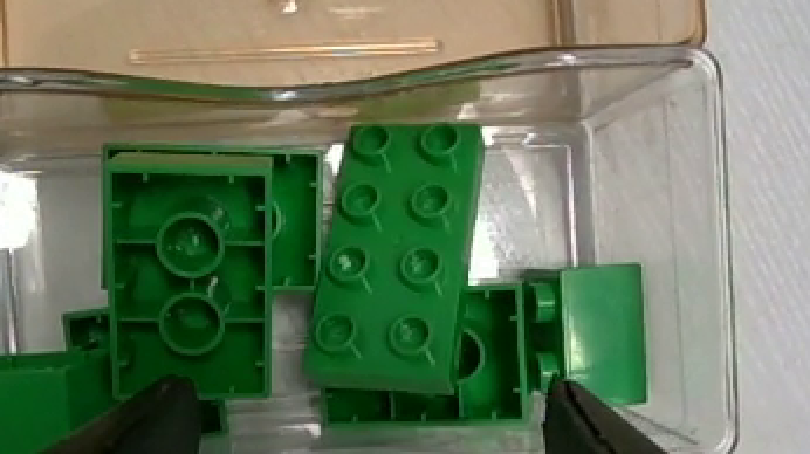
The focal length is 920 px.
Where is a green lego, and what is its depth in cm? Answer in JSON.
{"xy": [394, 274], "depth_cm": 19.7}
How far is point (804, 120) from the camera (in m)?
0.251
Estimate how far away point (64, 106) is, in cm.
17.6
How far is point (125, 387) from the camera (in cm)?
18.2
